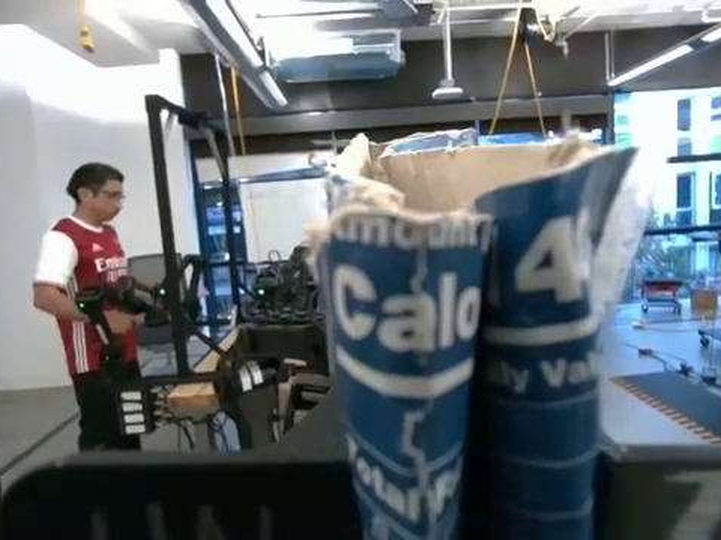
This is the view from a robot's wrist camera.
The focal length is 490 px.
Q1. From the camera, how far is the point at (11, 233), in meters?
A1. 3.370 meters

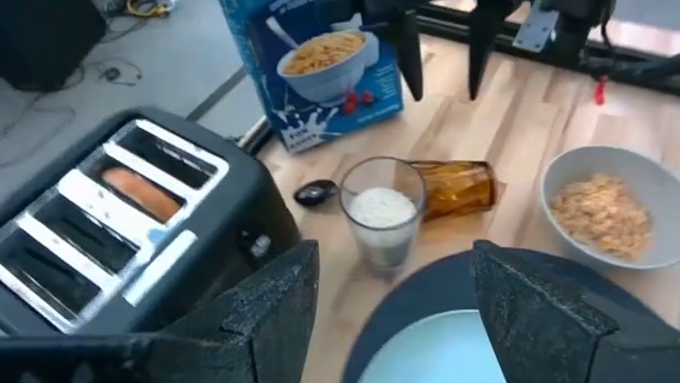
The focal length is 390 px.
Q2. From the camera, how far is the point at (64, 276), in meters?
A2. 0.357 meters

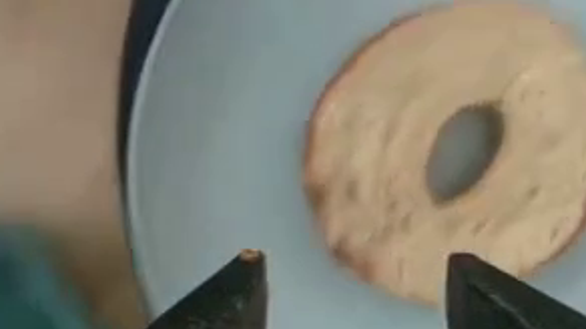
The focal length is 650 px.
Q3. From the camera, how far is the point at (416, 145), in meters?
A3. 0.232 meters

